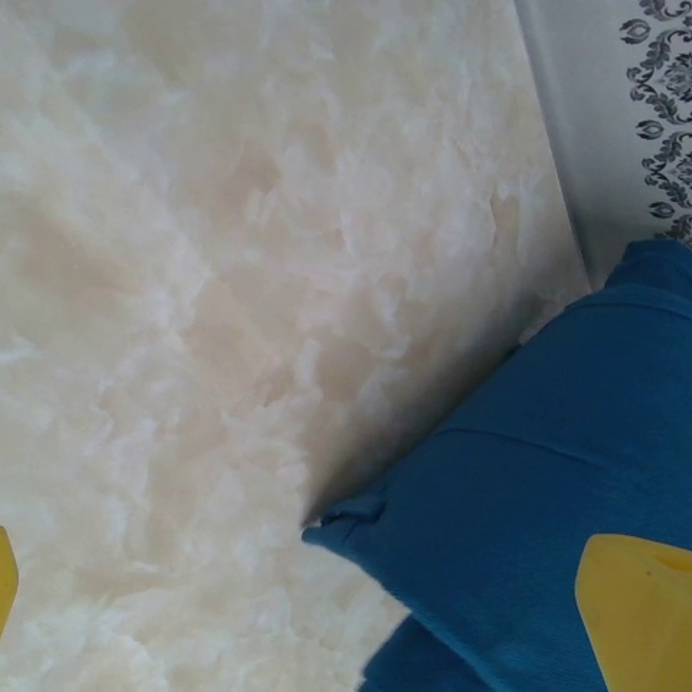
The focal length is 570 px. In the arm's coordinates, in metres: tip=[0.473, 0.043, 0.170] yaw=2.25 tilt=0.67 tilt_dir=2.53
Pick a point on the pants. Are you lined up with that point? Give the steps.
Pants: at (562, 462)
Where the gripper would land if it went straight down: (48, 350)
Error right in the image ≈ 0.203 m
Error up in the image ≈ -0.067 m
Image right, in the arm's axes = (cos(yaw), sin(yaw)) = (cos(2.25), sin(2.25)) = (-0.628, 0.778)
Image up, in the arm's axes = (-sin(yaw), cos(yaw)) = (-0.778, -0.628)
Move = error right * image right + error up * image up = 0.203 * (-0.628, 0.778) + (-0.067) * (-0.778, -0.628) = (-0.075, 0.200) m
Target = tip + move = (0.473, 0.043) + (-0.075, 0.200) = (0.398, 0.243) m
Length of the move = sqrt((-0.075)^2 + 0.200^2) = 0.214 m
Lined up (within 0.02 m)? 0.214 >= 0.02, so no
